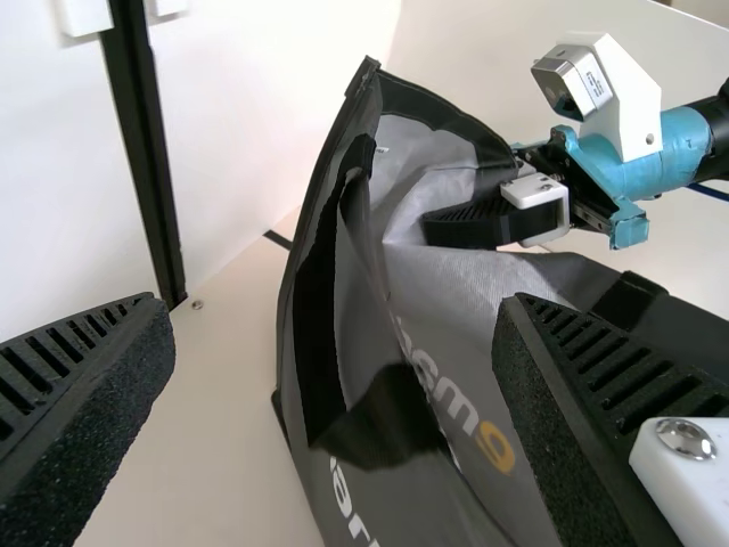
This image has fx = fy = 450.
Along the optical axis, pixel 682,276 is offset behind pixel 54,190 by 13 inches.
The camera is separated from pixel 247,478 by 18 inches.
distance from pixel 572,161 to pixel 473,178 is roughly 3 inches
Measured from the camera, the closer of pixel 670,98 and pixel 572,161 is pixel 572,161.
Pixel 473,178 has a depth from the camera of 13 inches.
Pixel 474,222 lies at a distance from pixel 670,98 of about 20 inches.
